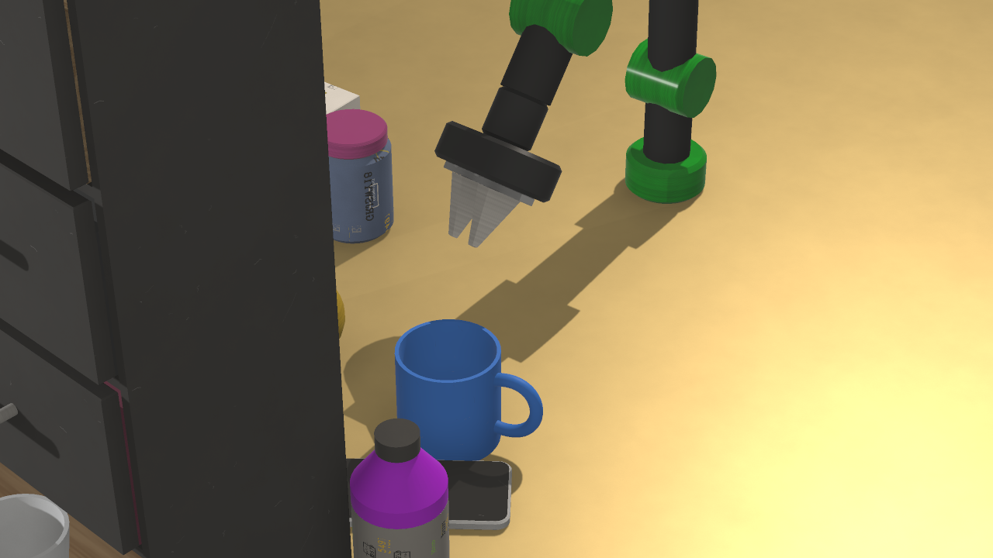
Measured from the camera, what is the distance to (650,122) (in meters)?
1.741

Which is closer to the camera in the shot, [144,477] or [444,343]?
[144,477]

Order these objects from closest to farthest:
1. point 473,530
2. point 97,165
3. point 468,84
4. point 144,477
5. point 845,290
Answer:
point 97,165
point 144,477
point 473,530
point 845,290
point 468,84

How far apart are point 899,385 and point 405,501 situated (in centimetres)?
46.1

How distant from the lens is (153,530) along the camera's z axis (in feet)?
3.874

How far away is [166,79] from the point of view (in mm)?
1044

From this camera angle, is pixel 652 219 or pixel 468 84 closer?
pixel 652 219

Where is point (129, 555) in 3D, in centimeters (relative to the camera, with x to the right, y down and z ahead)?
(-25.5, 19.2, 137.4)

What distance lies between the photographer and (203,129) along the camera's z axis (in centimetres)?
107.9

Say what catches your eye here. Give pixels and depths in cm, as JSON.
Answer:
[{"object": "bottle", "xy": [399, 497], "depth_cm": 128.4}, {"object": "jar", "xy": [359, 175], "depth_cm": 166.8}]

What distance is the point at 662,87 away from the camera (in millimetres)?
1705

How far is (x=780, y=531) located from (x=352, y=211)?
489 mm

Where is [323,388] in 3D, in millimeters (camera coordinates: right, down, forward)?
(-109, 69, 1248)

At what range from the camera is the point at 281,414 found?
4.025 feet

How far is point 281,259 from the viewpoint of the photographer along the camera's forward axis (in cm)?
117.0

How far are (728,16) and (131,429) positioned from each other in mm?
1094

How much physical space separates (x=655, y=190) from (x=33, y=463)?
0.709m

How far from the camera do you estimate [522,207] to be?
5.777 feet
